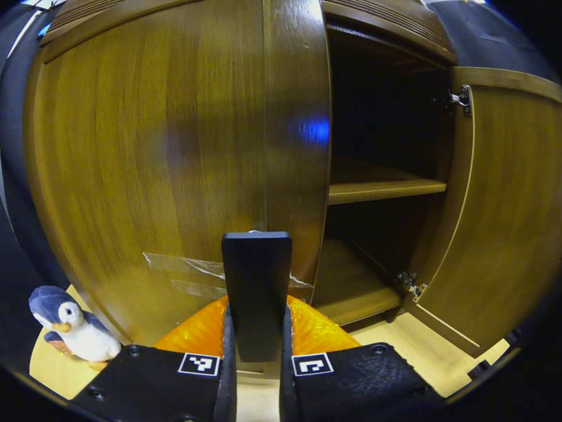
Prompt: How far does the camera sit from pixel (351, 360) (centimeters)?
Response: about 6.4 cm

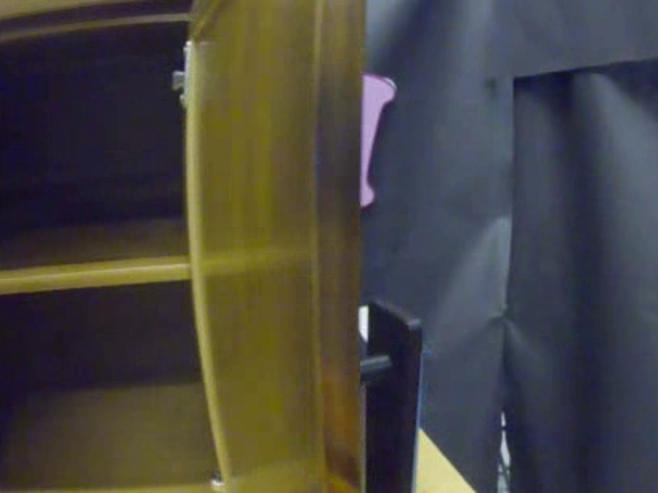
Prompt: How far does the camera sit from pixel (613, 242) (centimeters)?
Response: about 73.6 cm

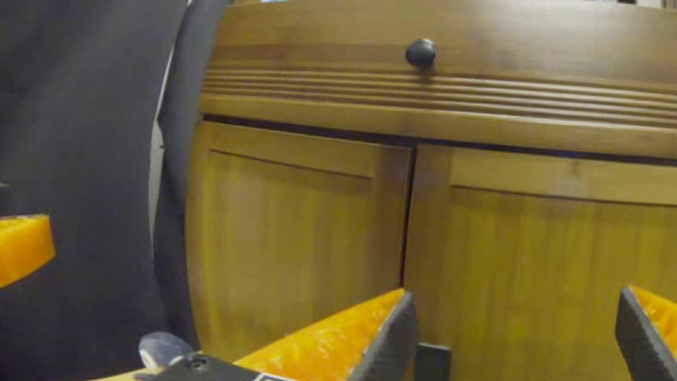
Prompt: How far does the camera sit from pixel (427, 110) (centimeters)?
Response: about 31.4 cm

